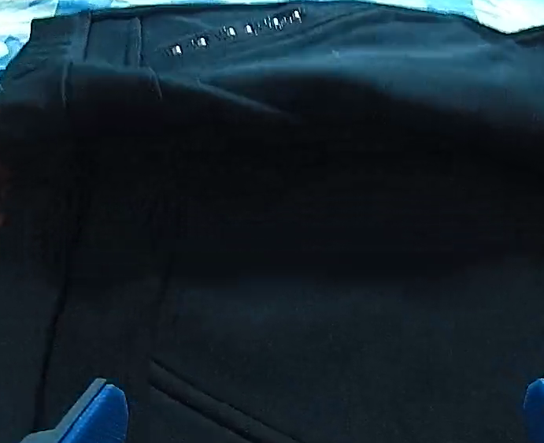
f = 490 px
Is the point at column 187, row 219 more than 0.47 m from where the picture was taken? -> no
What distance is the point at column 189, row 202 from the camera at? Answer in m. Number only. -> 0.209
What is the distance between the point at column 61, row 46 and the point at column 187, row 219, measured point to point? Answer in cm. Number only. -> 14.6
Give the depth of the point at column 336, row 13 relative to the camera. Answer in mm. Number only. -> 292
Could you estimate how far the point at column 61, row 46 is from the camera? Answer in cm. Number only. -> 25.6
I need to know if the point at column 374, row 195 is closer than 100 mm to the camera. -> no
